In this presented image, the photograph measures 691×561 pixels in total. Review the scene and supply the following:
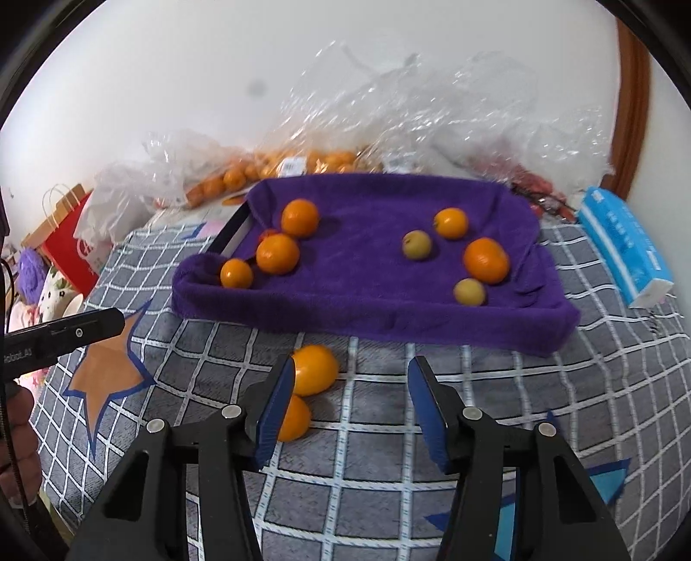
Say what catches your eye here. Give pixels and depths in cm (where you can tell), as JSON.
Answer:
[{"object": "purple towel-lined tray", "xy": [367, 311], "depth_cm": 18.1}, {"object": "blue tissue pack", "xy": [622, 246]}, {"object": "red paper bag", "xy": [69, 241]}]

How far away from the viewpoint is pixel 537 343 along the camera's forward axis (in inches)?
6.43

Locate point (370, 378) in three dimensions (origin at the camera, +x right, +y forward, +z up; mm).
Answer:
(14, 180, -59)

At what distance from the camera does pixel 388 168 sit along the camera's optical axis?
0.33 metres

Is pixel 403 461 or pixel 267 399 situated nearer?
pixel 267 399

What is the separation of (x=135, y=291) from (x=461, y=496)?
1.272ft

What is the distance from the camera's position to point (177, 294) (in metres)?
0.21

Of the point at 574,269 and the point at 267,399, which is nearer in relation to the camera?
the point at 267,399

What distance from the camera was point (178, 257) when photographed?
0.30 m

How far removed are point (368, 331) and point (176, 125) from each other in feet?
1.91

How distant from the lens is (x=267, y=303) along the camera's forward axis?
7.67 inches

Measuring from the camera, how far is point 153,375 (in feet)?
0.60

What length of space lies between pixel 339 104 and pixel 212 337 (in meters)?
0.36

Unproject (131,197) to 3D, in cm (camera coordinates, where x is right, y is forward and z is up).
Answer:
(-48.3, 41.0, 21.4)

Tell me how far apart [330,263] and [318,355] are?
10.8 centimetres

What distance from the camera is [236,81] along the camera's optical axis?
33.6 cm

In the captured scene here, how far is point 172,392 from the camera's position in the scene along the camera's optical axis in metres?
0.17

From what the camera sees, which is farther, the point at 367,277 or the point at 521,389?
the point at 367,277
